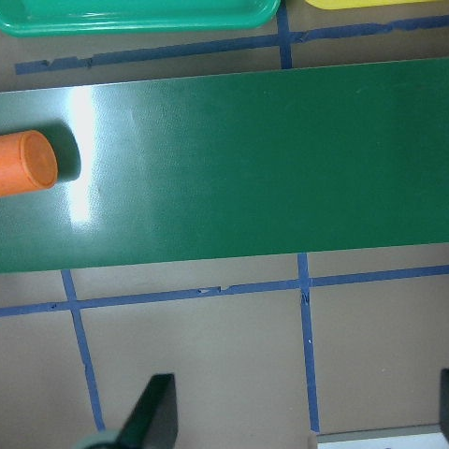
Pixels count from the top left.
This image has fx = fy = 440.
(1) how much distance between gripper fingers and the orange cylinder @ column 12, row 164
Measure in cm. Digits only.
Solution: 28.2
